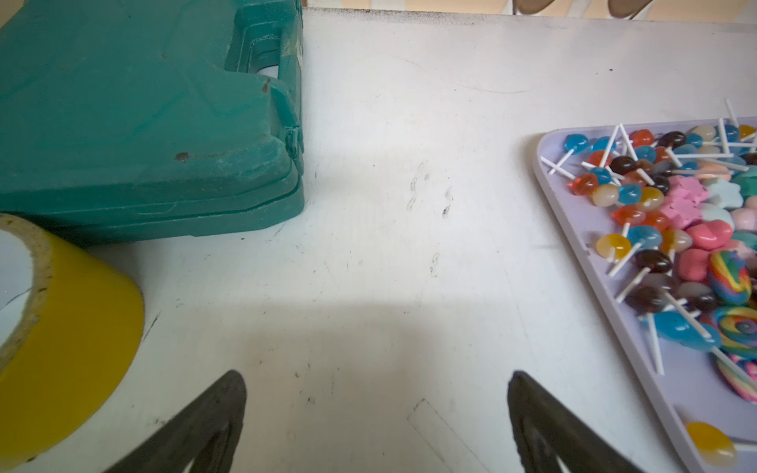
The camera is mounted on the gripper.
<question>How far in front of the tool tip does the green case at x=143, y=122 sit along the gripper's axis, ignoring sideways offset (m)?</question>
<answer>The green case at x=143, y=122: 0.079 m.</answer>
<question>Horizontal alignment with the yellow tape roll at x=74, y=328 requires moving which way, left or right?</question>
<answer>Left, as far as I can tell.</answer>
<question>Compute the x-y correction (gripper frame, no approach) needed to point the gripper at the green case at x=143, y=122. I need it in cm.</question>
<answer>It's 11.7 cm left and 7.6 cm up.</answer>
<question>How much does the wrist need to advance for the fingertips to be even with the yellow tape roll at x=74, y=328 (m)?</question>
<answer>0.017 m or so.</answer>
